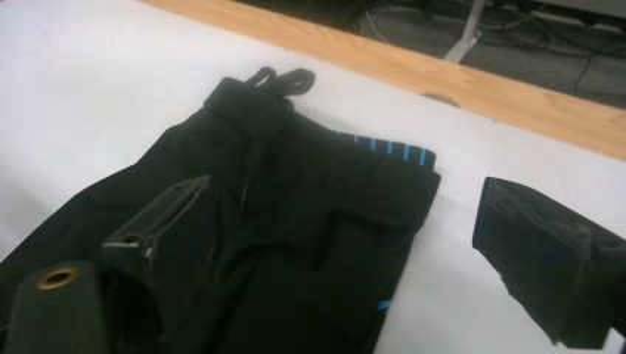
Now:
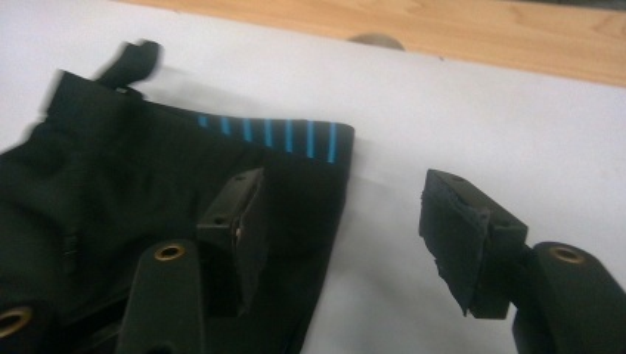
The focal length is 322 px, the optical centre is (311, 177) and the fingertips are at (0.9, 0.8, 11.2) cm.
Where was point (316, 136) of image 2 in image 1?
[410, 155]
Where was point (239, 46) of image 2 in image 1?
[338, 84]
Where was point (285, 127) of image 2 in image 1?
[387, 146]
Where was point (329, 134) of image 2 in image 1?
[420, 156]
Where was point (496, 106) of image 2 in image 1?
[536, 161]
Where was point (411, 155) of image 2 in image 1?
[473, 183]
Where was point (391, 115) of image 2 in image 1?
[458, 153]
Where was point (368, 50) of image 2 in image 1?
[438, 105]
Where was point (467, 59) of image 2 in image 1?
[513, 125]
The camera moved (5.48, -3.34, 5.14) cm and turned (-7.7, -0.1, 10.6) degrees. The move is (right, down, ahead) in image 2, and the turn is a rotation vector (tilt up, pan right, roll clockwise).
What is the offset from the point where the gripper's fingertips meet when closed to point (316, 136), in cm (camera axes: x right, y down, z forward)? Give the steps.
Same point in image 1: (410, 155)
Lens distortion: small
Without the rotation = (410, 155) rotated by (7.7, 0.1, -10.6) degrees = (403, 93)
Parallax in x = 403 − 316 = 87 px
Pixels from centre = 403 − 311 = 92 px
Depth = (focal length × move right − pixels from centre × move ahead) ÷ parallax = (322 × 5.48 − 92 × 5.14) ÷ 87 = (1764.56 − 472.88) ÷ 87 = 1291.68 ÷ 87 = 14.8 cm
Right of the camera = (x − centre x) × depth ÷ focal length = (316 − 311) × 14.8 ÷ 322 = 0.2 cm
Down from the camera = (y − centre y) × depth ÷ focal length = (136 − 177) × 14.8 ÷ 322 = -1.9 cm
Offset = (right, down, depth) − fingertips = (0.2, -1.9, 14.8) − (0.9, 0.8, 11.2) = (-0.7, -2.7, 3.6) cm
Between the fingers? no
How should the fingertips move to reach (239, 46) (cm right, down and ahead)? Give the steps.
Same point in image 1: (338, 84)
Lens distortion: small
Without the rotation = (338, 84) rotated by (7.7, 0.1, -10.6) degrees = (317, 31)
Parallax in x = 317 − 239 = 78 px
Pixels from centre = 317 − 311 = 6 px
Depth = (focal length × move right − pixels from centre × move ahead) ÷ parallax = (322 × 5.48 − 6 × 5.14) ÷ 78 = (1764.56 − 30.84) ÷ 78 = 1733.72 ÷ 78 = 22.2 cm
Right of the camera = (x − centre x) × depth ÷ focal length = (239 − 311) × 22.2 ÷ 322 = -5.0 cm
Down from the camera = (y − centre y) × depth ÷ focal length = (46 − 177) × 22.2 ÷ 322 = -9.0 cm
Offset = (right, down, depth) − fingertips = (-5.0, -9.0, 22.2) − (0.9, 0.8, 11.2) = (-5.9, -9.8, 11.0) cm
Between the fingers? no
